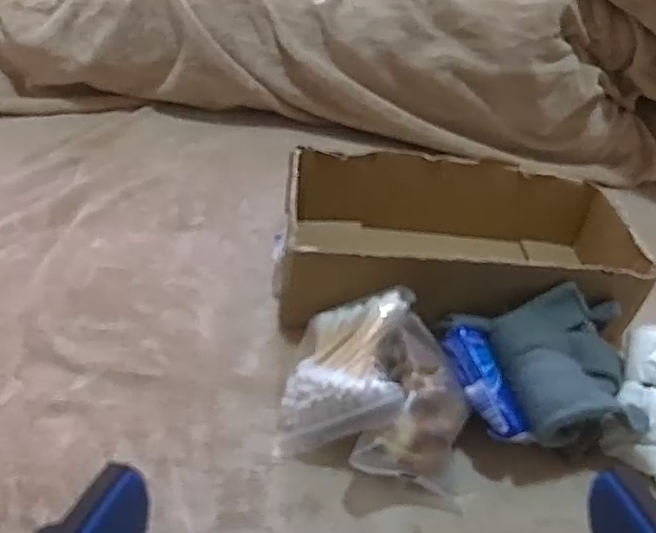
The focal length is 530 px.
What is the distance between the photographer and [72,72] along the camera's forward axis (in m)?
0.56

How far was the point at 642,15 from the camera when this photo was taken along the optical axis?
469 millimetres

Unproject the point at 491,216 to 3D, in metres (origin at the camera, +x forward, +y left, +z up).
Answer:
(0.423, -0.133, 0.043)

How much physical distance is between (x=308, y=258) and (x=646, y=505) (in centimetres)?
23.2

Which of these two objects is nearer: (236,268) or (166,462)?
(166,462)

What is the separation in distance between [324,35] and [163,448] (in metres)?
0.43

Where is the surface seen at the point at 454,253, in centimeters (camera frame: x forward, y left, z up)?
(41.7, -10.1, 1.1)

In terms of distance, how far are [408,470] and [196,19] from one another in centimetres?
49.9

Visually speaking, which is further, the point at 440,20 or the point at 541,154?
the point at 541,154

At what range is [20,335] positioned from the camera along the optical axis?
1.051 ft

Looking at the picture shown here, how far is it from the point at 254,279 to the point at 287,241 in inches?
2.96

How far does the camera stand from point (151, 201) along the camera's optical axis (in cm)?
44.8

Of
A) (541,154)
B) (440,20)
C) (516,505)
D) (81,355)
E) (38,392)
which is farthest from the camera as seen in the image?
(541,154)

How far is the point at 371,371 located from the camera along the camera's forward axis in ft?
0.86

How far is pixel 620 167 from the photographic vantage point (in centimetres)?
57.2

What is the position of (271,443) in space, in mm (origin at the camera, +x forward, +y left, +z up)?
(283, 32, -97)

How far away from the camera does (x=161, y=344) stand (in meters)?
0.33

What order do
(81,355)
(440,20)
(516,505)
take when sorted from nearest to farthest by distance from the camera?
1. (516,505)
2. (81,355)
3. (440,20)

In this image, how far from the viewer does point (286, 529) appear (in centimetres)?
25.0

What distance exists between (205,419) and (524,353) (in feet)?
0.61

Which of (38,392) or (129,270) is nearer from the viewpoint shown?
(38,392)

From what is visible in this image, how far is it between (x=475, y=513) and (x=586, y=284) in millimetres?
160

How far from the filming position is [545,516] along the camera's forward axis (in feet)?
0.86
